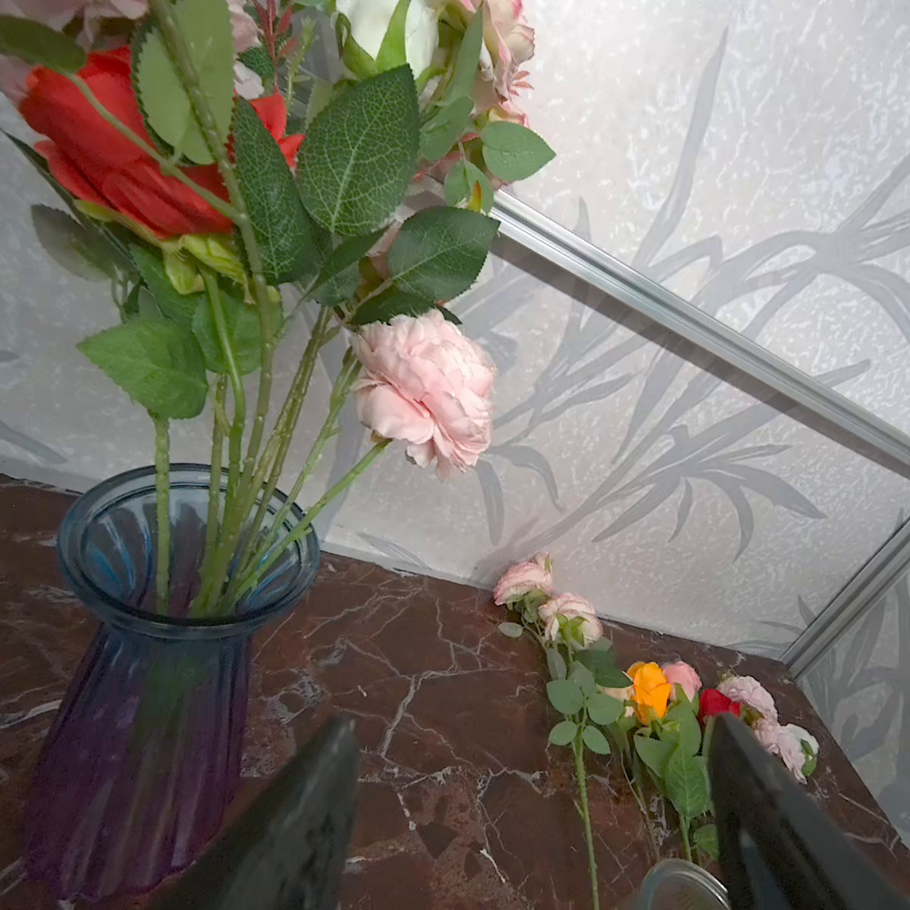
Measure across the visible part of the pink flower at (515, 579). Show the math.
True span ≈ 7.0 cm
Endpoints: (496, 585), (551, 571)
Apparent span = sqrt((551 - 496)^2 + (585 - 571)^2) = 57 px
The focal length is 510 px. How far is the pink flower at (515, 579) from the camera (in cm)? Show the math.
Distance = focal length * true span / apparent span = 510 * 7.0 / 57 = 62.6 cm
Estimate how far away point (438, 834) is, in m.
0.397
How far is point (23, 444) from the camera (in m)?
0.490
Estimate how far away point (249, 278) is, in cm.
19.1
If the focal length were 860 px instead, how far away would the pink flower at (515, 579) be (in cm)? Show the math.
Distance = focal length * true span / apparent span = 860 * 7.0 / 57 = 105.6 cm
